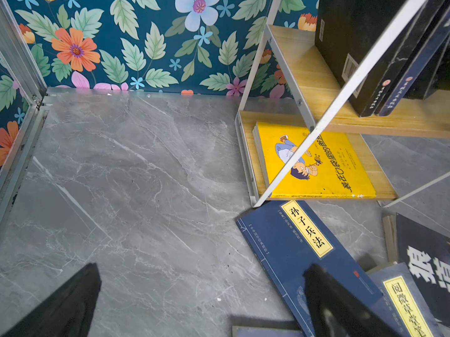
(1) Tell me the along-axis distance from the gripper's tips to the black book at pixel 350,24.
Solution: Around 19.5 centimetres
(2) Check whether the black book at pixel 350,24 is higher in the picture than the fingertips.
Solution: Yes
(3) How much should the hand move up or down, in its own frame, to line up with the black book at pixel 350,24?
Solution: 10.4 centimetres up
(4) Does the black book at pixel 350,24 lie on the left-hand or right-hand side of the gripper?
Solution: Right
